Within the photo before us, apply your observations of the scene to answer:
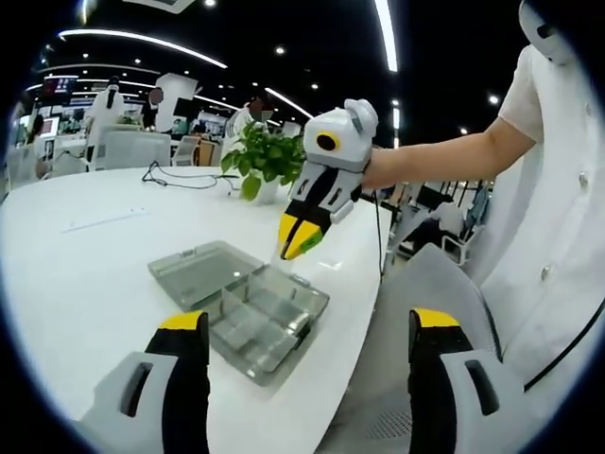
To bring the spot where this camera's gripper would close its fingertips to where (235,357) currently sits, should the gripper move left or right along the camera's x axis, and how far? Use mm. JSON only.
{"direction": "left", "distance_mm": 74}

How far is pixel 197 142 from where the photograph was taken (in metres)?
2.527

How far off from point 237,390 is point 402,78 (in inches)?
162.23

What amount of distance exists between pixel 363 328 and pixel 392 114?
199.40 inches

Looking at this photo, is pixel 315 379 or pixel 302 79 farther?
pixel 302 79

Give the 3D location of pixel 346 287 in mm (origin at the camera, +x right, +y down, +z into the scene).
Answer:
(83, 128, 400)

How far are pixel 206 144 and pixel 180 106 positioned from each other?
1.366 m

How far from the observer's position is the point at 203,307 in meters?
0.203

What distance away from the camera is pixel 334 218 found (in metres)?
0.215

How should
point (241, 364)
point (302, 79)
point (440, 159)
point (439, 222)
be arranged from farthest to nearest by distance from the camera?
point (302, 79), point (439, 222), point (440, 159), point (241, 364)

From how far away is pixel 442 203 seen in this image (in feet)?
7.450

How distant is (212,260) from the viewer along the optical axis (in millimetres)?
307

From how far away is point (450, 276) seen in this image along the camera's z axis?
265 mm

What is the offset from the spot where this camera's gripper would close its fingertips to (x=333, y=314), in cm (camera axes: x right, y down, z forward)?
(4.1, 9.0, 19.6)

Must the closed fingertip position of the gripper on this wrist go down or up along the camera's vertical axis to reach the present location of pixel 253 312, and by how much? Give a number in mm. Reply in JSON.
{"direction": "down", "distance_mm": 38}

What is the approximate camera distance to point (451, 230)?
2.157 m

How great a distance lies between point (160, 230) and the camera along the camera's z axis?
0.361 meters

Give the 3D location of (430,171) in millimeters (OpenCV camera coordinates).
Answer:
(198, -87, 267)

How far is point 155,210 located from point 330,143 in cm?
50.0

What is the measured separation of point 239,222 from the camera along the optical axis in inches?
21.32

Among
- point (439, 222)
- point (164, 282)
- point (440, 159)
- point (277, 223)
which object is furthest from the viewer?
point (439, 222)

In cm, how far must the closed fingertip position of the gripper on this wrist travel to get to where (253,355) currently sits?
9.4

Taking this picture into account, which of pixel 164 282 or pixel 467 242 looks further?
pixel 467 242

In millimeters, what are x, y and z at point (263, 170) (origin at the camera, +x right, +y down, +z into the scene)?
(-156, -198, 680)

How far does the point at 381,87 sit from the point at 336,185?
427.3 cm

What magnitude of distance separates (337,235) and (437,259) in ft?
1.263

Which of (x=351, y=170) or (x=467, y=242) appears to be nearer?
(x=351, y=170)
